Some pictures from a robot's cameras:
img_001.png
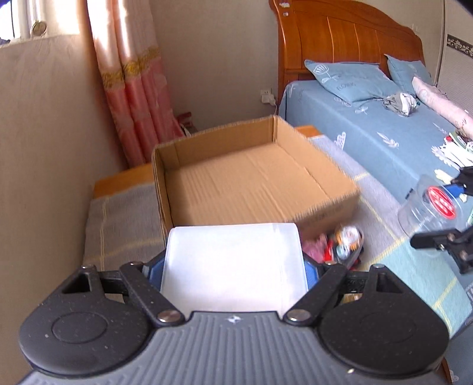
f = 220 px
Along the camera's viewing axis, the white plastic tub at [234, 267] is 4.5 inches out.
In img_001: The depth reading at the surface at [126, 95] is 22.1 inches.
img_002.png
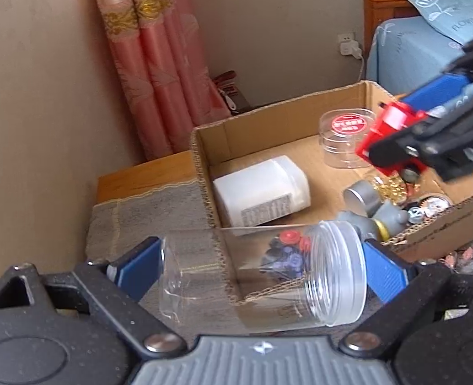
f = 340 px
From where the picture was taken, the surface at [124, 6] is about 21.9 inches away.
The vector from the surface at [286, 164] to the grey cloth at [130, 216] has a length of 8.1 inches.
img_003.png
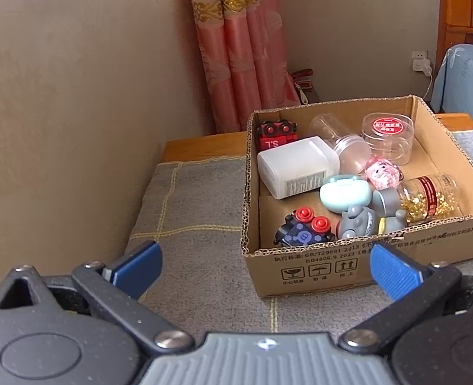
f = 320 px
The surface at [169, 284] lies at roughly 13.6 inches from the camera.
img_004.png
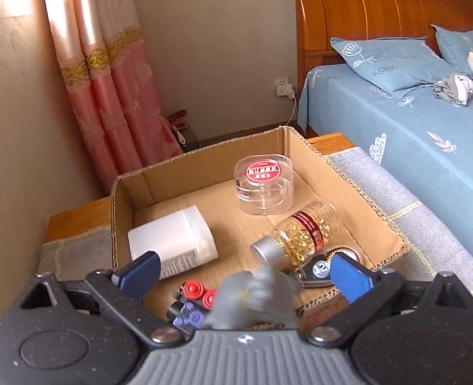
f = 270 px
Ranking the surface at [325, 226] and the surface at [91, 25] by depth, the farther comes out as the surface at [91, 25].
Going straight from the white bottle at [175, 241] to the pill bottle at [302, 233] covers 4.8 inches.
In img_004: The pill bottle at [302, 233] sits 10.0 inches from the camera.
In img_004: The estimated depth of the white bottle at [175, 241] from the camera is 10.2 inches.
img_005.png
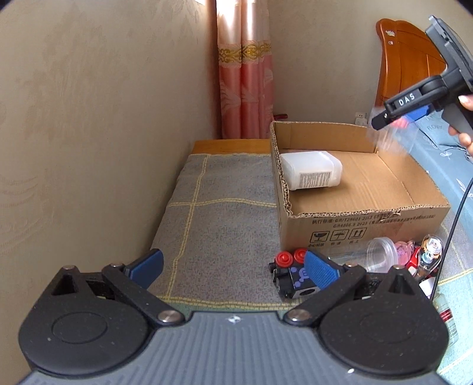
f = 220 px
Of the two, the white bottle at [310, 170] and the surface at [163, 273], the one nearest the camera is the surface at [163, 273].
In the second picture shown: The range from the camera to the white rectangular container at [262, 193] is 12.9 inches.
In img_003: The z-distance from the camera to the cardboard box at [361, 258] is 10.5 inches.
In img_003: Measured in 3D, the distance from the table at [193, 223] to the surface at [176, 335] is 13.3 inches.
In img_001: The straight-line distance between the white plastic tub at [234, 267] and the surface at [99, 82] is 28.9 inches.
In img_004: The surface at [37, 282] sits 3.0 inches from the camera.
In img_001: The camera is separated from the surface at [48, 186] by 10.2 inches.
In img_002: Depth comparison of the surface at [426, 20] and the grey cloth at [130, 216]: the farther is the surface at [426, 20].
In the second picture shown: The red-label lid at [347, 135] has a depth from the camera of 14.9 inches.
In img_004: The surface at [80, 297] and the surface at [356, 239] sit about 11.0 inches from each other.
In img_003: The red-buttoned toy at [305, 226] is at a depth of 12.5 inches.
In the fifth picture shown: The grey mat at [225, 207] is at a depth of 12.8 inches.
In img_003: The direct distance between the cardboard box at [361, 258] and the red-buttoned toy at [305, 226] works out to 2.8 inches.
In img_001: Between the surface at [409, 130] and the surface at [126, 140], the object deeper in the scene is the surface at [409, 130].
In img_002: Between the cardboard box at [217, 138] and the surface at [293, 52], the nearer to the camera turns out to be the cardboard box at [217, 138].
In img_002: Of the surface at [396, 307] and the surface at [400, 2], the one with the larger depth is the surface at [400, 2].
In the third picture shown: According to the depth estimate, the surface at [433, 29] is 44.3 inches from the camera.
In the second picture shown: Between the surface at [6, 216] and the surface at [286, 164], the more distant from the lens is the surface at [286, 164].
